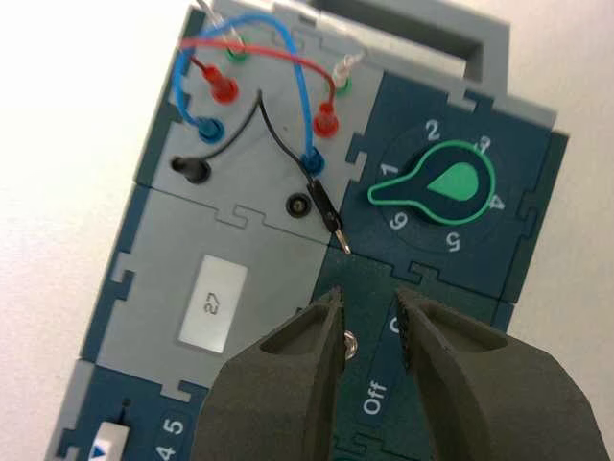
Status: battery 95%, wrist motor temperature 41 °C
Q1. Could you check if the green knob near (446, 183) is closer to the camera than 490 millimeters?
A1. Yes.

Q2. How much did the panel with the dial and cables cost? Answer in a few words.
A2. Can't tell from the photo.

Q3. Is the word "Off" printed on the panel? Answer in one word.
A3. Yes

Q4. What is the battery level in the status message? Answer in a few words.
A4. 95%

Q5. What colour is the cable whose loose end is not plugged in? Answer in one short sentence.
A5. The cable with the loose end is black.

